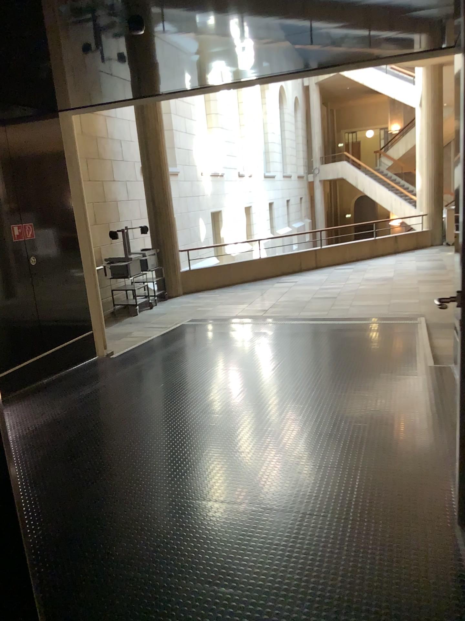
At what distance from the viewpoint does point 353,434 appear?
3.49m

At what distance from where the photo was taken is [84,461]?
3330mm

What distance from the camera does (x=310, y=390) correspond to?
4.34 m

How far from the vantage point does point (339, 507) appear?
2.62 meters

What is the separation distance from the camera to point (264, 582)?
83.0 inches

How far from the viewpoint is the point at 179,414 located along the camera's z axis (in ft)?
13.3

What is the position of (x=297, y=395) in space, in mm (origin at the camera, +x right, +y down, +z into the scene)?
(551, 759, 4270)

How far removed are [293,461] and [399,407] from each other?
1.08 metres

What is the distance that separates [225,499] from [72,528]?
0.79 m

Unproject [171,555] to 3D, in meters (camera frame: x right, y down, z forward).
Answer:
(-0.27, 1.13, 2.32)

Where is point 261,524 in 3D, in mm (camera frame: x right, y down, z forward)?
(147, 1075, 2518)

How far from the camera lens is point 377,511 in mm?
2553

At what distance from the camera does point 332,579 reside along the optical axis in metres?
2.08

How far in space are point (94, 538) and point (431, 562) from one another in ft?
5.00

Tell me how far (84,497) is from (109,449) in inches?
26.1

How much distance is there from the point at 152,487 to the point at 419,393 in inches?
87.6

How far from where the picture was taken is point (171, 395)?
4.39 metres
